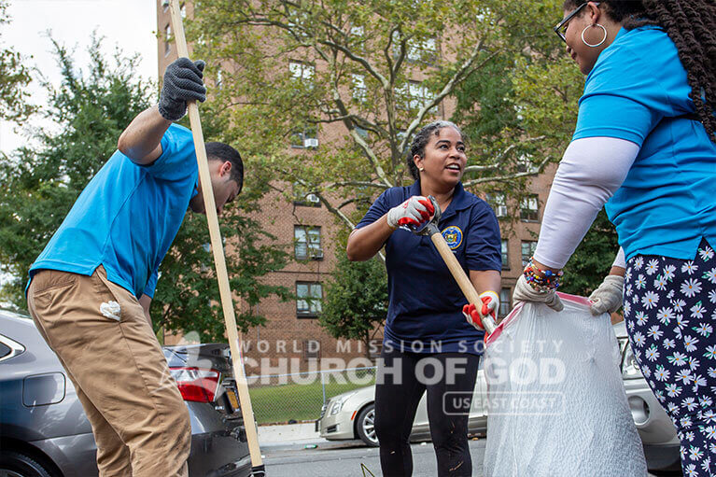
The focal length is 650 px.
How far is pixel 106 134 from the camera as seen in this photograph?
15195 mm

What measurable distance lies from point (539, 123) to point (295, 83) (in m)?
6.52

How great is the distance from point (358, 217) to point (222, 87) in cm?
544

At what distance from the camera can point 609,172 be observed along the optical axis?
74.7 inches

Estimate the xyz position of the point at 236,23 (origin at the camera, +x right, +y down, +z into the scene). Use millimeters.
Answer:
(-3263, -5774, 17406)

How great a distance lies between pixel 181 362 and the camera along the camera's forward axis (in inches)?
163

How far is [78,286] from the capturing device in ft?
7.88

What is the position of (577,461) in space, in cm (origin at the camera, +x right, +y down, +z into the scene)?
(73, 75, 217)

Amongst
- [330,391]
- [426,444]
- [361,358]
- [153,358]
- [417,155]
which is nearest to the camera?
[153,358]

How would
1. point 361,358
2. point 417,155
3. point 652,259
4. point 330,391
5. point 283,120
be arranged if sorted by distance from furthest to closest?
point 361,358
point 283,120
point 330,391
point 417,155
point 652,259

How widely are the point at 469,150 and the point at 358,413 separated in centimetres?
1117

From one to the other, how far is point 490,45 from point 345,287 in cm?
1131

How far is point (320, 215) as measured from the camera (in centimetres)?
3256

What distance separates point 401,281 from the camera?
3.36 m

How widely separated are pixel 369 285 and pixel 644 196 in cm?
2339

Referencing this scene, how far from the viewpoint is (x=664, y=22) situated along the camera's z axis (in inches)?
77.6

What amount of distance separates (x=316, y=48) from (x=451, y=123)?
14348 millimetres

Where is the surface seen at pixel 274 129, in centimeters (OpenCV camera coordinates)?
(-227, -298, 1766)

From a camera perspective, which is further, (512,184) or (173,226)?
(512,184)

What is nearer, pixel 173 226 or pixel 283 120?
pixel 173 226

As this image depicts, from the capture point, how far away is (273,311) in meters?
30.9

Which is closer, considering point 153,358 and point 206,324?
point 153,358

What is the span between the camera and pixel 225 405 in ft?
13.6
